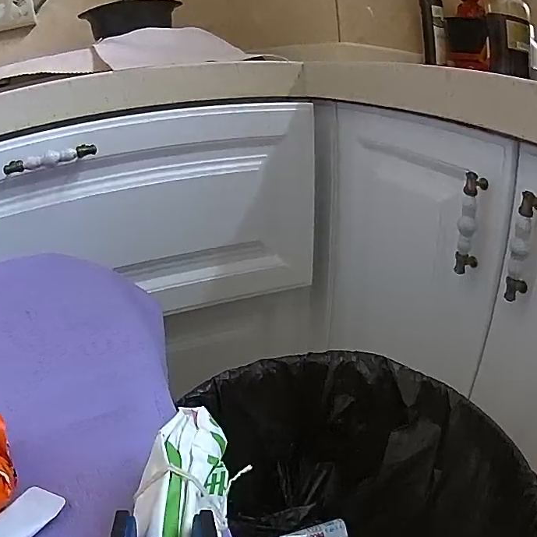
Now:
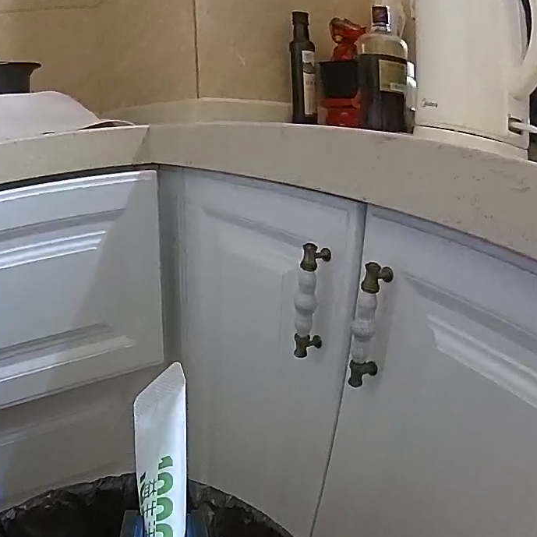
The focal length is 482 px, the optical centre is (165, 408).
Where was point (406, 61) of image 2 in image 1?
[528, 23]
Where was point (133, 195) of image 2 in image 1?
[293, 123]
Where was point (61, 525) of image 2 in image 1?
[267, 397]
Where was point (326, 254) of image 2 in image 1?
[484, 183]
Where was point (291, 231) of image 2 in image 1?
[450, 162]
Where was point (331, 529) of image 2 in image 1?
hidden
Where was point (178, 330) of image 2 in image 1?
[327, 255]
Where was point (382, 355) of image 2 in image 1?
[533, 275]
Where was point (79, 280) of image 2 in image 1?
[241, 198]
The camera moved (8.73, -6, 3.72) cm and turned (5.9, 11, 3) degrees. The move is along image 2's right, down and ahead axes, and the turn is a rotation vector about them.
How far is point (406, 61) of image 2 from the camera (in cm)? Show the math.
Match in image 1: (528, 23)
Lens distortion: too large to triangulate
Depth ≈ 52.3 cm
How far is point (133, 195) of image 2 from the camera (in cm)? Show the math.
Match in image 1: (293, 123)
Lens distortion: too large to triangulate
Depth ≈ 61.1 cm
